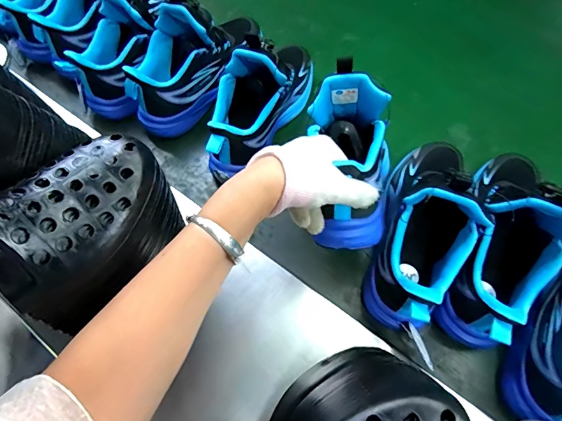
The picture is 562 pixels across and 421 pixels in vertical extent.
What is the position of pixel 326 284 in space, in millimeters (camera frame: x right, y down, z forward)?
(58, 93, 477)

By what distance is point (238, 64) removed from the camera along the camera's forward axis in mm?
472

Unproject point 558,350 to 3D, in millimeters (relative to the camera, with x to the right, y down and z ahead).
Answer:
(255, 129, 354)

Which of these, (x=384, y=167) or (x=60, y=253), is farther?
(x=384, y=167)

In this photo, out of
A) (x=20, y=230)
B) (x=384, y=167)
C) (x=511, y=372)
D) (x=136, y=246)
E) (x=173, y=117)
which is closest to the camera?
(x=20, y=230)

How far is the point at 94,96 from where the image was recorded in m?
0.557

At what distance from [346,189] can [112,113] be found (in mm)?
426

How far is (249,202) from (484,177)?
0.337m

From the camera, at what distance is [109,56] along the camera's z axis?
57.3 cm

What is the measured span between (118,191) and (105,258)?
0.169ft

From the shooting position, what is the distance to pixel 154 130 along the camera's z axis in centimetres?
55.4

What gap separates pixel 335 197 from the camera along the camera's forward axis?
323mm

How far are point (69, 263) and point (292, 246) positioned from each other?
0.294m

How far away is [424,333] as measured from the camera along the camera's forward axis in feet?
1.475

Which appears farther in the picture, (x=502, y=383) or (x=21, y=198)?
(x=502, y=383)

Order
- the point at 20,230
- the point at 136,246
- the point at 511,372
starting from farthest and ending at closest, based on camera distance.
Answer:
the point at 511,372 > the point at 136,246 > the point at 20,230

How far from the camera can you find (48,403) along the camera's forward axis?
217mm

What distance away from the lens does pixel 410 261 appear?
44.9 cm

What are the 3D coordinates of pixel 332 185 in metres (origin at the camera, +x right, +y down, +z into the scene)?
(0.043, -0.021, 0.319)

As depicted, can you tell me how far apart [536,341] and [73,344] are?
0.422 metres

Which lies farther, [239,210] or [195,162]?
[195,162]

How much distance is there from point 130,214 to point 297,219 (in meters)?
0.155

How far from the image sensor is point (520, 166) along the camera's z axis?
19.61 inches
